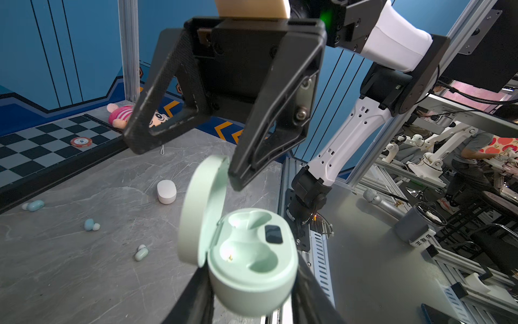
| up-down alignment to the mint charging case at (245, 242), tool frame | 2.2 centimetres up |
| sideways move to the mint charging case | 0.2 centimetres left |
